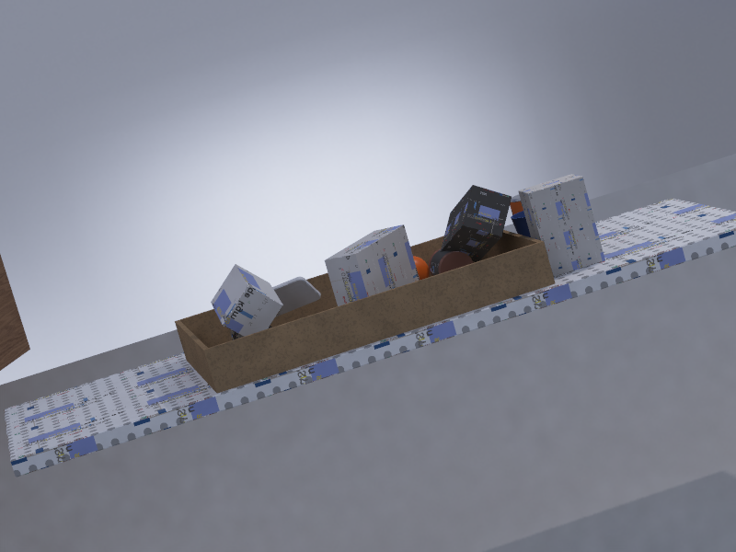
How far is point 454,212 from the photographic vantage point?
3848mm

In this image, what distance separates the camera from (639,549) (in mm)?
4093

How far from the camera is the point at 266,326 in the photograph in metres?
3.622

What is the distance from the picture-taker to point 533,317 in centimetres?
653.6

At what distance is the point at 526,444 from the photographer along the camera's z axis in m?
5.090

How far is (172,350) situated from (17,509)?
1.890m

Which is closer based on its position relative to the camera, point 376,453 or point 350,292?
point 350,292

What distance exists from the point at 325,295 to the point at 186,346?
288 millimetres

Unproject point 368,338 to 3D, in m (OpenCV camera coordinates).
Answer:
(0.001, 0.103, 3.585)

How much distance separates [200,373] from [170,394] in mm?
99

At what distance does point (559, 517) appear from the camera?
14.577 ft

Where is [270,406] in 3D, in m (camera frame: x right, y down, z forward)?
(-0.288, 0.383, 6.360)

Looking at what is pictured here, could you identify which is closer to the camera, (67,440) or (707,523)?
(67,440)

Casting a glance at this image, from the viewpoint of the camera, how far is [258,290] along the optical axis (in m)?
3.610

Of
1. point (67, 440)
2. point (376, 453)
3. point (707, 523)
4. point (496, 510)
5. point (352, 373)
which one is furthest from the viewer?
point (352, 373)

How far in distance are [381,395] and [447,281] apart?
2496 millimetres

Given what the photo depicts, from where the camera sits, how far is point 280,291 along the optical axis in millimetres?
3789
